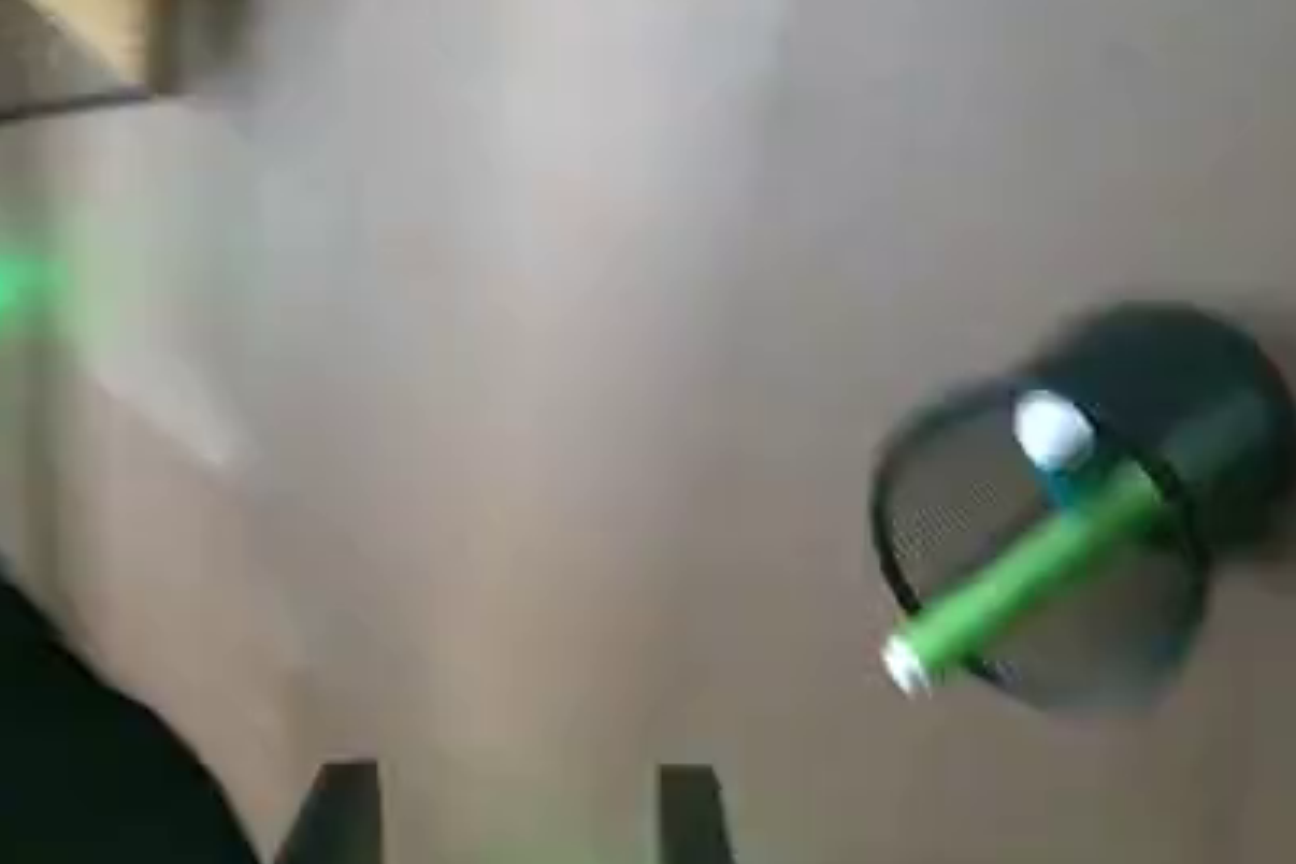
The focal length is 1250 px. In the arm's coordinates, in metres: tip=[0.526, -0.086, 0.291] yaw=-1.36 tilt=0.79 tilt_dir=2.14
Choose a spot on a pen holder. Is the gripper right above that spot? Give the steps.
Pen holder: at (1091, 504)
Spot straight below the gripper: (1259, 297)
Gap right in the picture: about -0.005 m
Gap up in the picture: about -0.031 m
Picture right, in the arm's axes = (cos(yaw), sin(yaw)) = (cos(-1.36), sin(-1.36)) = (0.209, -0.978)
Picture up, in the arm's axes = (-sin(yaw), cos(yaw)) = (0.978, 0.209)
Move = gap right * picture right + gap up * picture up = -0.005 * (0.209, -0.978) + (-0.031) * (0.978, 0.209) = (-0.031, -0.002) m
New position = tip + move = (0.526, -0.086) + (-0.031, -0.002) = (0.495, -0.088) m
Length of the move = sqrt((-0.031)^2 + (-0.002)^2) = 0.031 m
Lined up (within 0.02 m)? 0.031 >= 0.02, so no
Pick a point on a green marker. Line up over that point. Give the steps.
Green marker: at (1017, 572)
Spot straight below the gripper: (1259, 297)
Gap right in the picture: about -0.020 m
Gap up in the picture: about -0.055 m
Picture right, in the arm's axes = (cos(yaw), sin(yaw)) = (cos(-1.36), sin(-1.36)) = (0.209, -0.978)
Picture up, in the arm's axes = (-sin(yaw), cos(yaw)) = (0.978, 0.209)
Move = gap right * picture right + gap up * picture up = -0.020 * (0.209, -0.978) + (-0.055) * (0.978, 0.209) = (-0.058, 0.008) m
New position = tip + move = (0.526, -0.086) + (-0.058, 0.008) = (0.468, -0.078) m
Length of the move = sqrt((-0.058)^2 + 0.008^2) = 0.059 m
Lined up already (within 0.02 m)? 0.059 >= 0.02, so no
